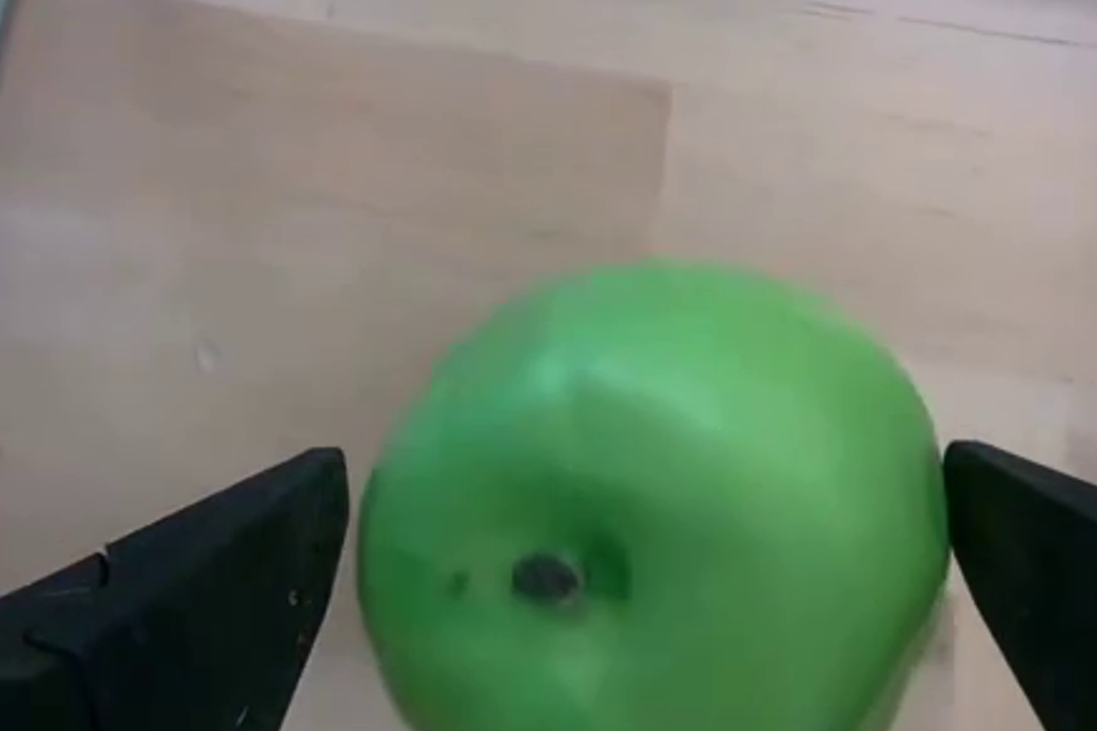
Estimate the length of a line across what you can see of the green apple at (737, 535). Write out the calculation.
Real size ≈ 7.1 cm
Edge pixels: (360, 535), (945, 535)
Size in the image = 945 - 360 = 585 px
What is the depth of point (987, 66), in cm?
16.2
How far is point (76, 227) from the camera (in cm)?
15.2
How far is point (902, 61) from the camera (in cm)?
16.1
